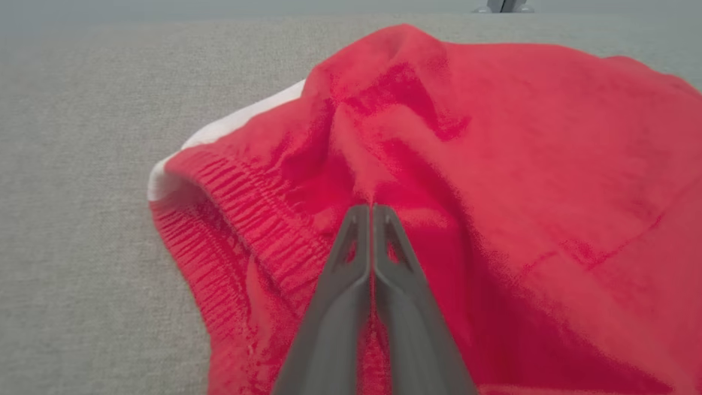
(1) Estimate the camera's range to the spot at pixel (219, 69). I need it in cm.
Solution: 22.4
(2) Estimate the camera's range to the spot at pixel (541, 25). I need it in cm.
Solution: 26.6
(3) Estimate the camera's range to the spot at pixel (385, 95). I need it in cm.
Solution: 14.7
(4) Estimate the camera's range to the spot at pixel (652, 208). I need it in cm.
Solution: 10.5
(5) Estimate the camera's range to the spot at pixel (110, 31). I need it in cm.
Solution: 26.6
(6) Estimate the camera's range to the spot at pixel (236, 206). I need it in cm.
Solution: 11.8
